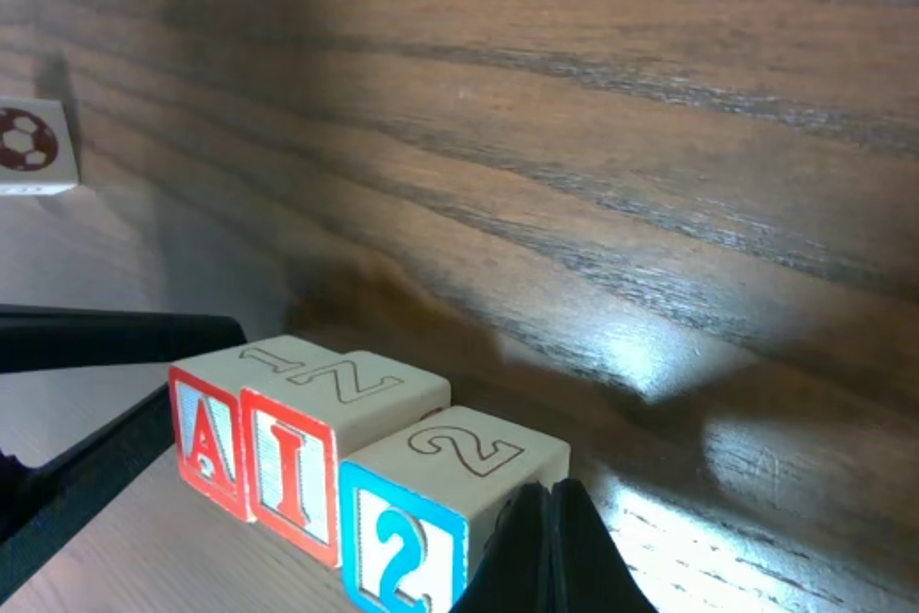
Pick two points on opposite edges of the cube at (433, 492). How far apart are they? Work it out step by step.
Real span ~ 4.0 cm
Opposite edges: (347, 592), (498, 419)
Span in pixels = sqrt((498 - 347)**2 + (592 - 419)**2) = 230 px
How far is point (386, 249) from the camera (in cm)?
12.5
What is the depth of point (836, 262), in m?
0.08
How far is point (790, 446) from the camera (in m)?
0.09
